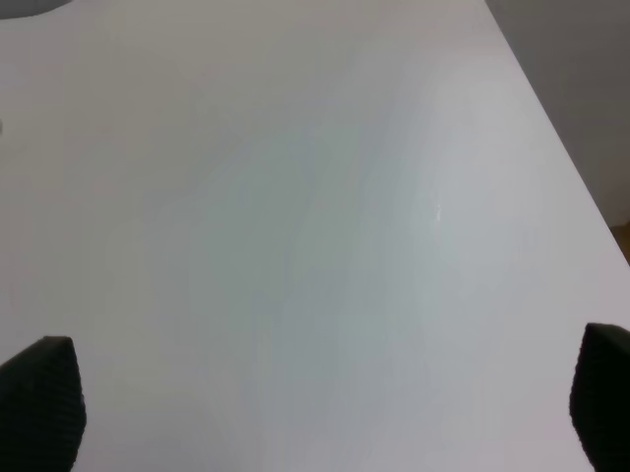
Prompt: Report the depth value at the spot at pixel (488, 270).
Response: Approx. 389 mm

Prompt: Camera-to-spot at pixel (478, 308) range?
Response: Approx. 371 mm

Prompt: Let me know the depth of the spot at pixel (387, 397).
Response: Approx. 336 mm

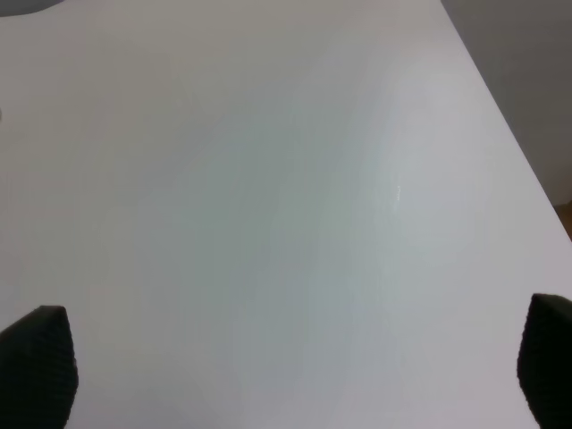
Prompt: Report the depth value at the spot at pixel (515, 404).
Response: Approx. 319 mm

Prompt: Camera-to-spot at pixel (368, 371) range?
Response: Approx. 332 mm

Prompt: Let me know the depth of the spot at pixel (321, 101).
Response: Approx. 490 mm

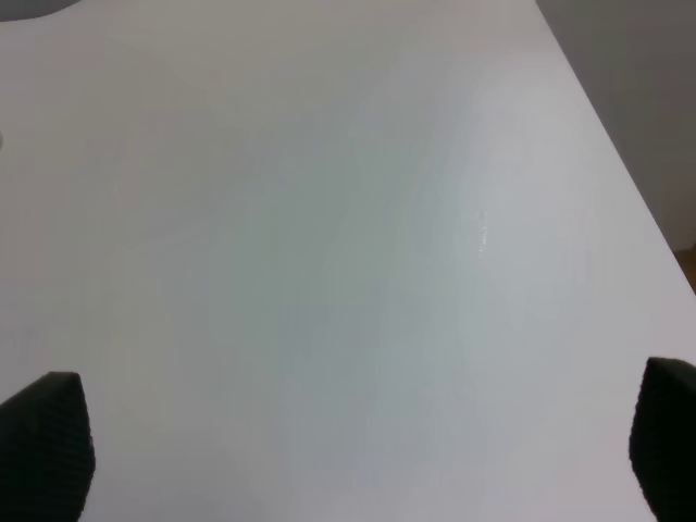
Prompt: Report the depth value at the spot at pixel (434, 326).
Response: Approx. 378 mm

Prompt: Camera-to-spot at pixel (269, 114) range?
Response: Approx. 499 mm

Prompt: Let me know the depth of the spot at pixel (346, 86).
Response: Approx. 520 mm

